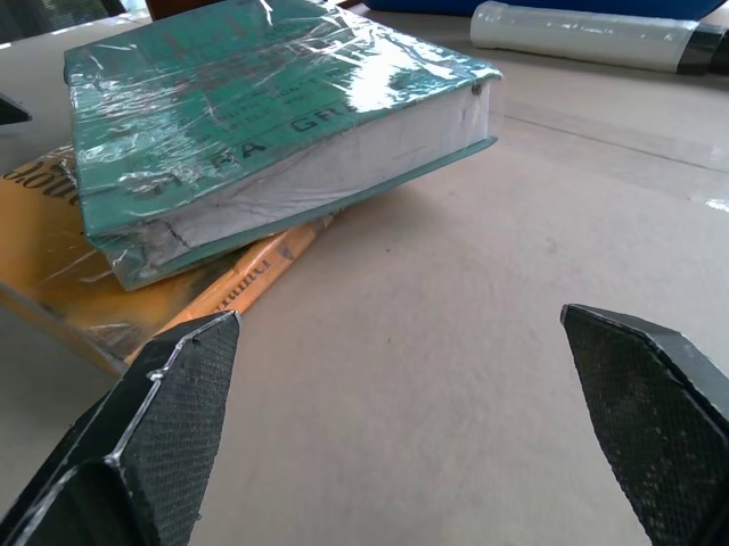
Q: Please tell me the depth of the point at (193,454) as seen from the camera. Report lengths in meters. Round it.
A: 0.07 m.
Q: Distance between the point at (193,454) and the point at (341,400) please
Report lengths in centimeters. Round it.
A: 7 cm.
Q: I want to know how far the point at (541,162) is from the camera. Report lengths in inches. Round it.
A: 9 in.
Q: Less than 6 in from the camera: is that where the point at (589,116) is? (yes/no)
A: No.
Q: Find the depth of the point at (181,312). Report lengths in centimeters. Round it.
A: 15 cm.
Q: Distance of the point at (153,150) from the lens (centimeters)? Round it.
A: 18 cm.
